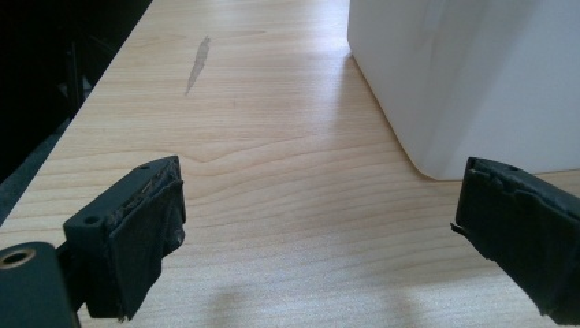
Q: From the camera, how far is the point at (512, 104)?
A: Along the camera's viewing axis, the point at (512, 104) is 4.4 in out.
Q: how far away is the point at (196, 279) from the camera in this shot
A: The distance from the camera to the point at (196, 279) comes out to 4.8 in.
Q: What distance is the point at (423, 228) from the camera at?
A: The distance from the camera to the point at (423, 228) comes out to 5.3 in.
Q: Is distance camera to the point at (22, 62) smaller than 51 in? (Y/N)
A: Y.
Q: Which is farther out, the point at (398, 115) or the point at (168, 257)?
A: Between the point at (168, 257) and the point at (398, 115), the one that lies farther from the camera is the point at (398, 115).
